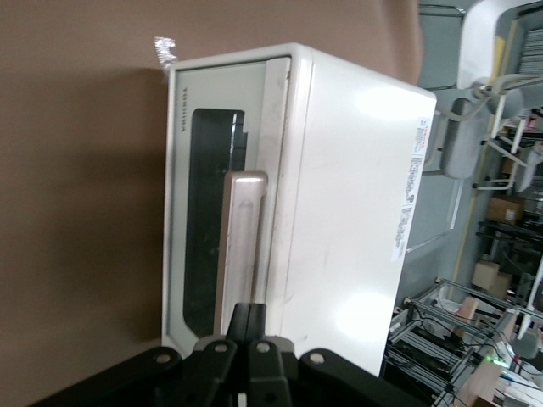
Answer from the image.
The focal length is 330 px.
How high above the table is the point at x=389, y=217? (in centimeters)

Approx. 20.9cm

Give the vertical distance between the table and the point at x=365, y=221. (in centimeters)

Approx. 20.9cm

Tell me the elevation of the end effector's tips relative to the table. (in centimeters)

Approx. 25.0cm

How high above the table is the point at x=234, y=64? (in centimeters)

Approx. 13.3cm

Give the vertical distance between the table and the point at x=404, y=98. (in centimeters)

Approx. 21.0cm

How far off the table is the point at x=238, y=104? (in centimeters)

Approx. 14.6cm

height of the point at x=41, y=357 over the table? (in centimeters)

Approx. 0.0cm

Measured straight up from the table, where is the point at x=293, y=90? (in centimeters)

Approx. 20.4cm

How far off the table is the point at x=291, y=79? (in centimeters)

Approx. 20.1cm

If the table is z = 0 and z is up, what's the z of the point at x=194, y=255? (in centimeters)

Approx. 8.9cm

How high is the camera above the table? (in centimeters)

Approx. 35.4cm

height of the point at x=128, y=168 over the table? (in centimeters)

Approx. 0.0cm

